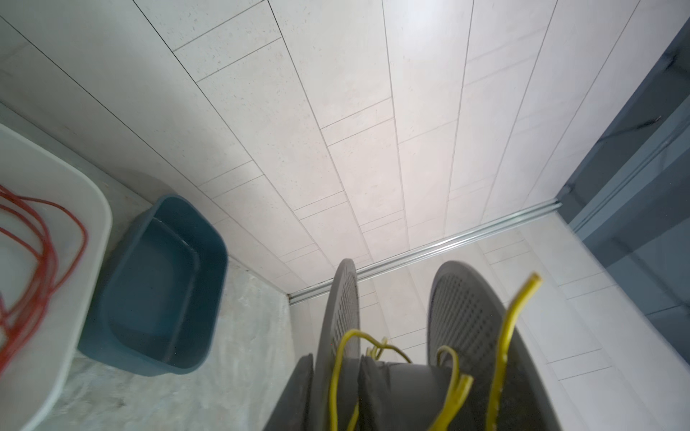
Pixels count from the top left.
(1) Compute the depth of the spot at pixel (117, 348) in camera coordinates. Measure in centimetres. Answer in JSON.
Solution: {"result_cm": 24.9}
(2) distance from camera to the spot at pixel (443, 161)? Measure in centimetres. Answer in JSON.
Solution: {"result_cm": 54.6}
(3) Could you figure out which of the spot at pixel (516, 162) and the spot at pixel (291, 143) is farther away? Answer in JSON.
Solution: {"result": "spot at pixel (516, 162)"}
(4) How much farther than the spot at pixel (468, 94) is the spot at pixel (213, 205) from the camera? Measure in centimetres. Answer in JSON.
Solution: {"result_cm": 7.1}
(5) Give the depth of the spot at pixel (377, 193) relative to the camera. Measure in centimetres. Answer in JSON.
Solution: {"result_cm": 58.5}
